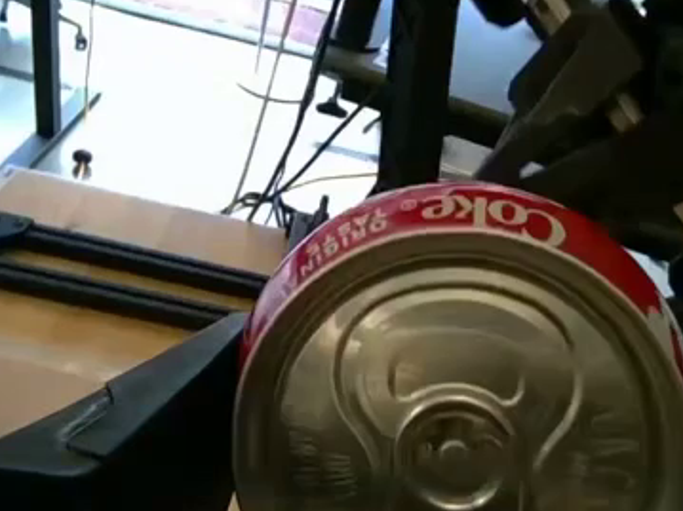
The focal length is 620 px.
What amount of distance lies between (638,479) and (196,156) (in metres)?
2.21

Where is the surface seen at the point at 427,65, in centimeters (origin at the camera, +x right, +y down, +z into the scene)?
(6.4, -14.2, 45.2)

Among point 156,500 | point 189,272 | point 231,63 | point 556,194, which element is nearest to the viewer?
point 156,500

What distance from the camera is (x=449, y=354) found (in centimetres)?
7.9

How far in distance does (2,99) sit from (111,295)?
1.99 m

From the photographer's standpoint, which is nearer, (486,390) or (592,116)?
(486,390)

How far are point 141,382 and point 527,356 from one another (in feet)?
0.16

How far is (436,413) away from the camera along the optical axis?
0.08 metres

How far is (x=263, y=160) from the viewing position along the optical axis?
2267 millimetres

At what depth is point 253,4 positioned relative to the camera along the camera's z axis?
2959 mm

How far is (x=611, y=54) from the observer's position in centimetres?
20.2

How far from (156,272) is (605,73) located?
1.580 ft

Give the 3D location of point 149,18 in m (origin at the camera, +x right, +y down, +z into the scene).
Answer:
(-0.926, -1.151, 2.978)

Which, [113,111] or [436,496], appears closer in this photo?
[436,496]

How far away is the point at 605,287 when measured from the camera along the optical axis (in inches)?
2.92

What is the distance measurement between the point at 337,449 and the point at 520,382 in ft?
0.08

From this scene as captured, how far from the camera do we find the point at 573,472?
7.6cm

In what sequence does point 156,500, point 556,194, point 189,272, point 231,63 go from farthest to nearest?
point 231,63 → point 189,272 → point 556,194 → point 156,500

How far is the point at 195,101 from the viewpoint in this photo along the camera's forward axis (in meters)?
2.48

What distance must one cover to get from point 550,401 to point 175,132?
2.33 meters

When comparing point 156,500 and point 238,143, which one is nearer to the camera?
point 156,500

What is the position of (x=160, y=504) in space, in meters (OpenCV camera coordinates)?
(-0.020, 0.028, 0.072)

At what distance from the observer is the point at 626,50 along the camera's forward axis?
201 millimetres
